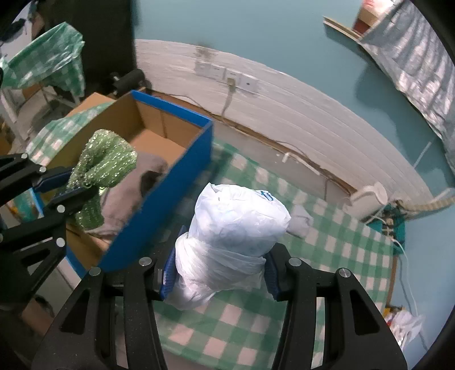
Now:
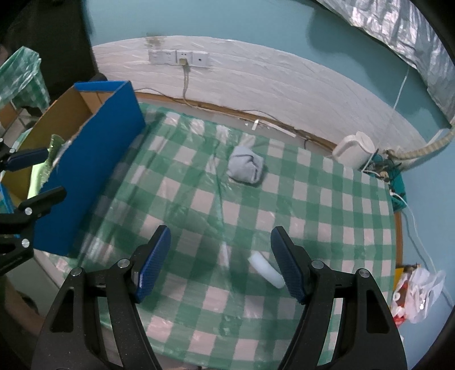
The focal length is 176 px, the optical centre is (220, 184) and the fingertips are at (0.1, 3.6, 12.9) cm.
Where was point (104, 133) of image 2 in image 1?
[182, 172]
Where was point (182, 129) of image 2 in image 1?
[248, 175]
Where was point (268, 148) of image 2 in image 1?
[314, 206]
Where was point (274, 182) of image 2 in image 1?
[314, 235]
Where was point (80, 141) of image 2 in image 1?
[163, 182]
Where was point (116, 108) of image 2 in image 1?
[198, 147]
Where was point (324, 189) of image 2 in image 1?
[347, 243]
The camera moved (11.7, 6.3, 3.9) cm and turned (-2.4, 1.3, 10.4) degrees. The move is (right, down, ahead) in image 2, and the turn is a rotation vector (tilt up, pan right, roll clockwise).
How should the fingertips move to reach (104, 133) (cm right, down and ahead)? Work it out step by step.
Match in image 1: (182, 172)
Lens distortion: too large to triangulate
Estimated depth ≈ 22.7 cm
Right of the camera ≈ -18.4 cm
Down from the camera ≈ -8.0 cm
From the fingertips = (right, down, depth) - fingertips = (-18.4, -8.0, 22.7) - (0.1, 3.6, 12.9) = (-18.5, -11.6, 9.8) cm
Would closing now pinch that exact spot? no
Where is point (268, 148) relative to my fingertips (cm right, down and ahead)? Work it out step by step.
Match in image 1: (314, 206)
Lens distortion: too large to triangulate
Estimated depth ≈ 31.6 cm
Right of the camera ≈ 9.0 cm
Down from the camera ≈ -6.7 cm
From the fingertips = (right, down, depth) - fingertips = (9.0, -6.7, 31.6) - (0.1, 3.6, 12.9) = (8.9, -10.3, 18.7) cm
Would closing now pinch that exact spot? no
